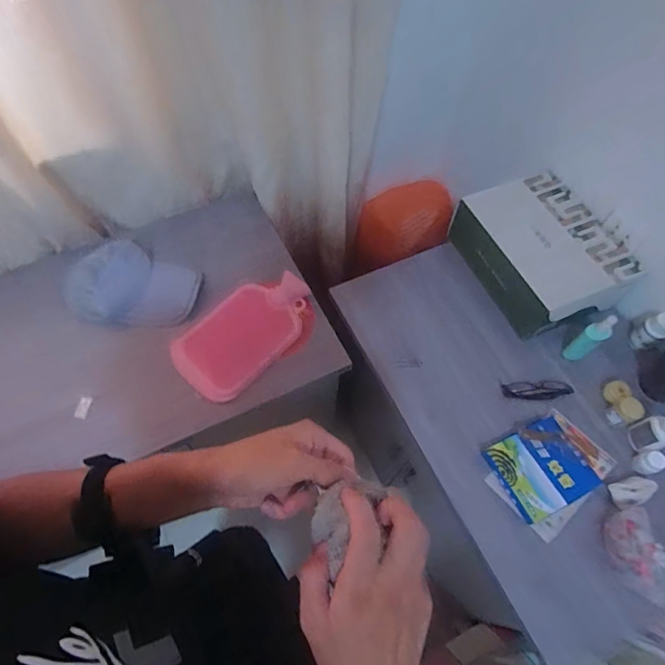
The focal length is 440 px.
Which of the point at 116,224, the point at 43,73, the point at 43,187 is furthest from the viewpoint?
the point at 116,224

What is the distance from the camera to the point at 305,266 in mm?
1266

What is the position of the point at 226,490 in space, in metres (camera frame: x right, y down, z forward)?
(-0.081, 0.120, 0.329)

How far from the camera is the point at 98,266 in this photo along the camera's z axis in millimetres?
972

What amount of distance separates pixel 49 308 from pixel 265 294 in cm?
50.2

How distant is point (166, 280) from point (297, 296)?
0.970ft

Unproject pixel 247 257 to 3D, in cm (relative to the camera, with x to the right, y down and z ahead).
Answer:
(-21.2, -18.6, 109.1)

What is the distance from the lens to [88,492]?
357mm

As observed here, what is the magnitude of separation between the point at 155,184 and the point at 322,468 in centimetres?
91.4

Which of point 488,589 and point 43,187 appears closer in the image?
point 43,187

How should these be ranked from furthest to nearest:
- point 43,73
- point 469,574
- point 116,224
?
point 469,574, point 116,224, point 43,73

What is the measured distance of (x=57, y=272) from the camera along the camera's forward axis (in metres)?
1.014

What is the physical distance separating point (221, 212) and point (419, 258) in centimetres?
50.4

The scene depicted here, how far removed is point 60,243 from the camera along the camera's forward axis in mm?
1021

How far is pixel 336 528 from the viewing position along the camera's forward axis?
1.015ft

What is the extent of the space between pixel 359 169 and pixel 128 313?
65.0 cm

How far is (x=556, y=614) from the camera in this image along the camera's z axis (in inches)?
31.51

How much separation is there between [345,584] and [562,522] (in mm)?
668

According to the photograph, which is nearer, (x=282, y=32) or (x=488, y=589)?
(x=282, y=32)

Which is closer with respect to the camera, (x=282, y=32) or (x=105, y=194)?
(x=282, y=32)

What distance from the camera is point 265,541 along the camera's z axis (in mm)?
889

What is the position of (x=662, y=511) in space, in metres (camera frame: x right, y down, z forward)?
(0.698, 0.379, 0.941)

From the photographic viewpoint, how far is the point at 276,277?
0.972 m
